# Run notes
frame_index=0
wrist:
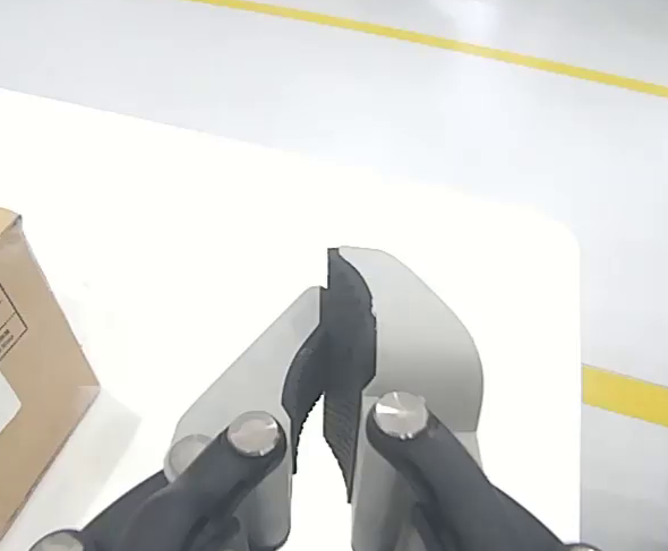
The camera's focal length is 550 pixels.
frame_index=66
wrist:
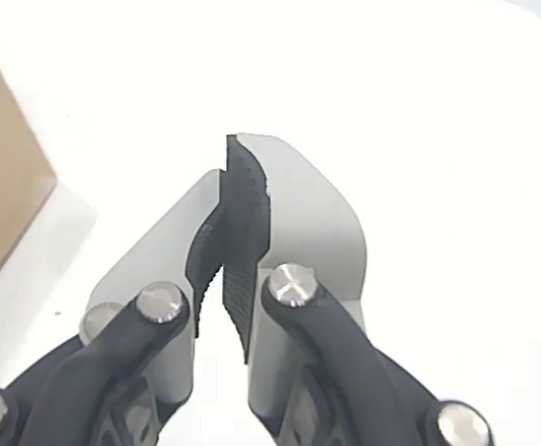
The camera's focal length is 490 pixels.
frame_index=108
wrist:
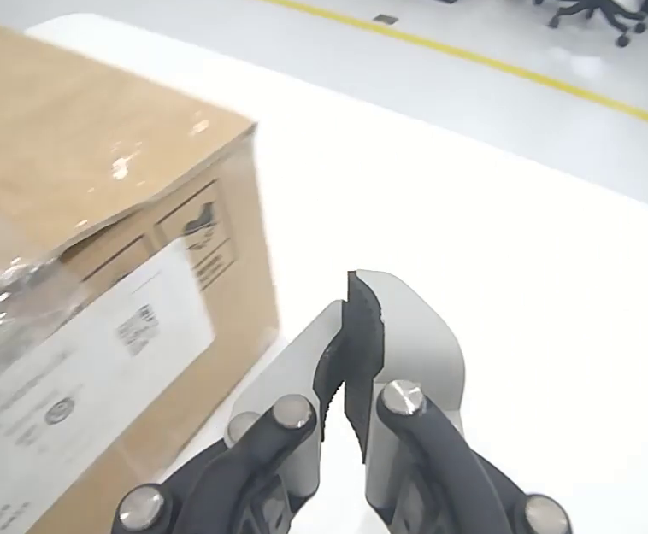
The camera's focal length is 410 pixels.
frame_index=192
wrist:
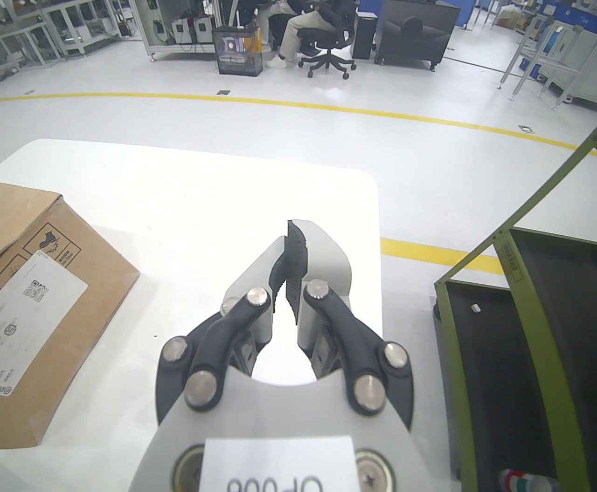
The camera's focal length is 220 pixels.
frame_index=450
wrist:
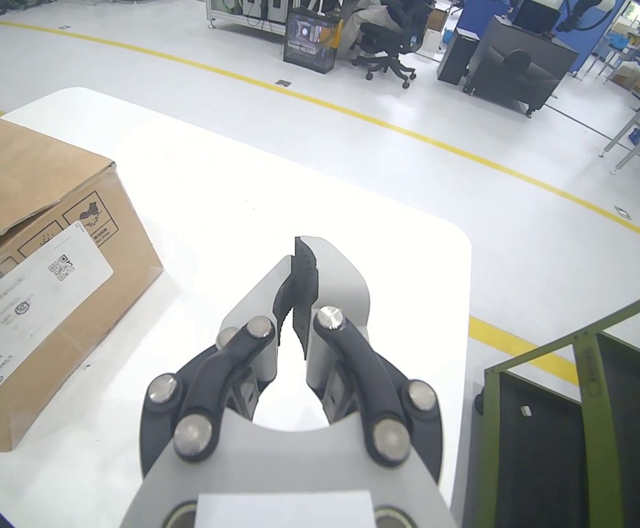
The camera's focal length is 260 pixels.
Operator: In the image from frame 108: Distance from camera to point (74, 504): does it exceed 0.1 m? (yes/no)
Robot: Yes
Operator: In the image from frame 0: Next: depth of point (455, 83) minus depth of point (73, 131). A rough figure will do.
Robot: ~1.3 m
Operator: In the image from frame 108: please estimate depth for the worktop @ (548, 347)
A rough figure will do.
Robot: ~0.3 m
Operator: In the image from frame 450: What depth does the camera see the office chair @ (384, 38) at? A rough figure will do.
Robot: ~2.3 m
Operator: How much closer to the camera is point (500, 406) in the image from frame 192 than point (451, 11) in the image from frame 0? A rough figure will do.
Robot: 1.7 m
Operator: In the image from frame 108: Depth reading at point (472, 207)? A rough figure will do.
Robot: ~0.4 m
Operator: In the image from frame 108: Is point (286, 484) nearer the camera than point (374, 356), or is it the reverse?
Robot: Point (286, 484)
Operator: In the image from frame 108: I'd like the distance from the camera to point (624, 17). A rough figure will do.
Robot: ~2.3 m
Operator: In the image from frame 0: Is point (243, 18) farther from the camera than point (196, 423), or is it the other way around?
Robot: Point (243, 18)
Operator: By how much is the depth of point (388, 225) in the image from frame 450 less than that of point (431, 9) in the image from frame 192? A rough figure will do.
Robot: 1.6 m
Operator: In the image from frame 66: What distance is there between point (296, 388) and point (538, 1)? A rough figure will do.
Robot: ~1.7 m
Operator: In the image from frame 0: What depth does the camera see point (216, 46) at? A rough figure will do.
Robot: ~2.0 m
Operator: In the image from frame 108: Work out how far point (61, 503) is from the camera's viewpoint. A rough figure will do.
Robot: ~0.2 m
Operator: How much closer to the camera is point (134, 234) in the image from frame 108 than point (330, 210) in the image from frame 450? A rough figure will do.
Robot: 0.3 m
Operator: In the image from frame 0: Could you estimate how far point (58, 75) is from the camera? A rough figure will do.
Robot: ~1.8 m
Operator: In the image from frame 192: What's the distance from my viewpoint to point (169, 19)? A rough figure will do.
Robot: ~2.6 m
